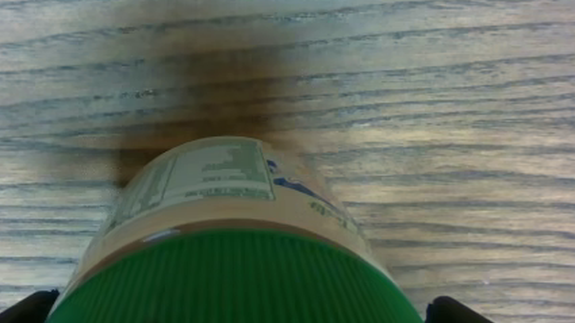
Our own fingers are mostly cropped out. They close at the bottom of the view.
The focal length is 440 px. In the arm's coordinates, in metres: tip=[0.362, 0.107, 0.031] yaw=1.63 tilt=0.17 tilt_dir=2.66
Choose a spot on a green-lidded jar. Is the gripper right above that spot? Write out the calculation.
Green-lidded jar: at (232, 302)
Spot straight below the gripper: (236, 238)
Offset right in the picture ≈ -0.004 m
Offset up in the picture ≈ 0.026 m (as if seen from straight overhead; perspective puts the point's pixel below the landing spot)
Picture right, in the arm's axes = (cos(yaw), sin(yaw)) = (cos(1.63), sin(1.63)) = (-0.059, 0.998)
Picture up, in the arm's axes = (-sin(yaw), cos(yaw)) = (-0.998, -0.059)
Move = offset right * picture right + offset up * picture up = -0.004 * (-0.059, 0.998) + 0.026 * (-0.998, -0.059) = (-0.026, -0.006) m
Goal = tip + move = (0.362, 0.107) + (-0.026, -0.006) = (0.336, 0.101) m
Distance to move = sqrt((-0.026)^2 + (-0.006)^2) = 0.027 m
Lined up (within 0.02 m)? 0.027 >= 0.02, so no
